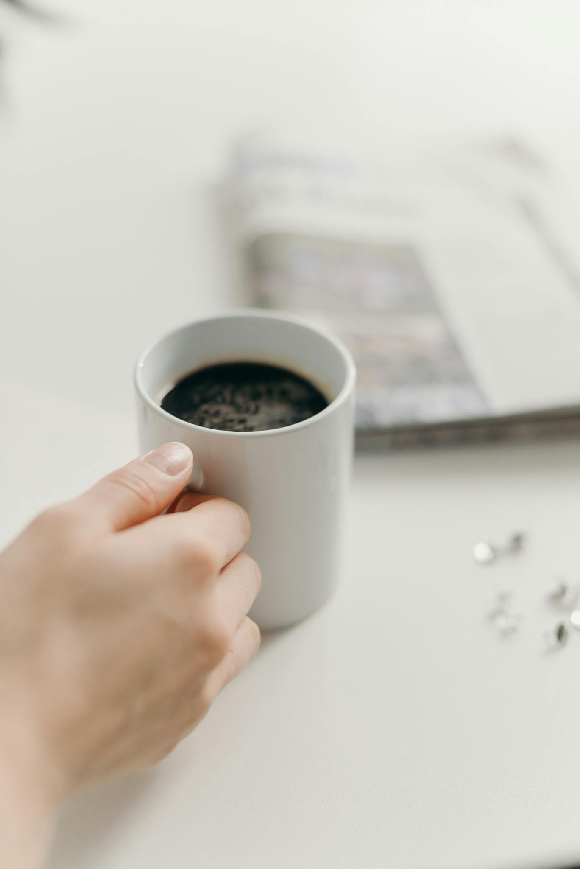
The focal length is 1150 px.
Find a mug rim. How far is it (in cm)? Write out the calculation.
Position in the image: (264, 316)
Opposite edges: (134, 379), (354, 367)
Size in the image = sqrt((354 - 134)**2 + (379 - 367)**2) = 220 px
True size ~ 8.1 cm
Distance from the camera = focal length * true size / size in the image = 1150 * 8.1 / 220 = 42.3 cm
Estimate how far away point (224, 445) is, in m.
0.392
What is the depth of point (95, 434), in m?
0.537
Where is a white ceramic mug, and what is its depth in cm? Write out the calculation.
Position in the image: (267, 459)
Opposite edges: (221, 315), (319, 605)
Size in the image = sqrt((319 - 221)**2 + (605 - 315)**2) = 306 px
True size ~ 11.3 cm
Distance from the camera = focal length * true size / size in the image = 1150 * 11.3 / 306 = 42.5 cm
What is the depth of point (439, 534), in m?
0.492
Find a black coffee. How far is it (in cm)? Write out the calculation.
Position in the image: (243, 397)
Opposite edges: (163, 399), (327, 401)
Size in the image = sqrt((327 - 163)**2 + (401 - 399)**2) = 164 px
True size ~ 6.4 cm
Distance from the camera = focal length * true size / size in the image = 1150 * 6.4 / 164 = 44.9 cm
